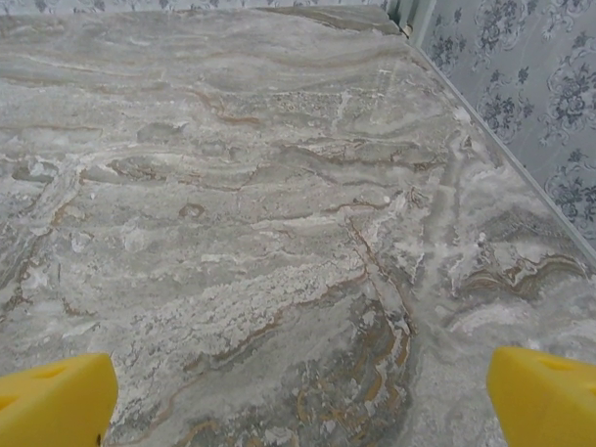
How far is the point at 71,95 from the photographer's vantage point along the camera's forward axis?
0.29m

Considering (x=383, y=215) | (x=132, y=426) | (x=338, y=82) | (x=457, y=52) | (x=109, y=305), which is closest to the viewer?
(x=132, y=426)

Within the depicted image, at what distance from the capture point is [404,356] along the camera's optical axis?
0.19 m

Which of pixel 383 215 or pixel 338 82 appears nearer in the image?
pixel 383 215

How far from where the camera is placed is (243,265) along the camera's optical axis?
211 millimetres

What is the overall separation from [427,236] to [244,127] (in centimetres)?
15.0

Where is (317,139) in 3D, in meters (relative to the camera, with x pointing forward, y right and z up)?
(0.282, 0.014, 0.062)

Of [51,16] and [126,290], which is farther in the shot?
[51,16]

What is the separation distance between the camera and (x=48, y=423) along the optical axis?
0.07 metres

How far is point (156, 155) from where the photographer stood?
10.12 inches

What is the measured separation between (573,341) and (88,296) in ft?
0.83

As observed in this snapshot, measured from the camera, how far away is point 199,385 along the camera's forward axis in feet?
0.56

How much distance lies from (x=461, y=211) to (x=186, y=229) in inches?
6.89

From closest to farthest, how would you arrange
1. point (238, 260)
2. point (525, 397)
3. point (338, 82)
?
point (525, 397) < point (238, 260) < point (338, 82)

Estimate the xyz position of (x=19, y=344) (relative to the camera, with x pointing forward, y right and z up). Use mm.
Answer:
(175, -129, -56)

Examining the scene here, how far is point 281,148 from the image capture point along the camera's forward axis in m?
0.27

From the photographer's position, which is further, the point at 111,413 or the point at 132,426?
the point at 132,426

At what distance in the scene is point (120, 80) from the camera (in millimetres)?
303

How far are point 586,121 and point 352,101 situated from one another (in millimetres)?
180

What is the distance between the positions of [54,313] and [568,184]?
37.4 cm

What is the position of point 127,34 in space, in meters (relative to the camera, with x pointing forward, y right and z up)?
(0.347, -0.156, 0.173)

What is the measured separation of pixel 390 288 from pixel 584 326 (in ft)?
0.35

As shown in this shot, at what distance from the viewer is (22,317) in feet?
0.60
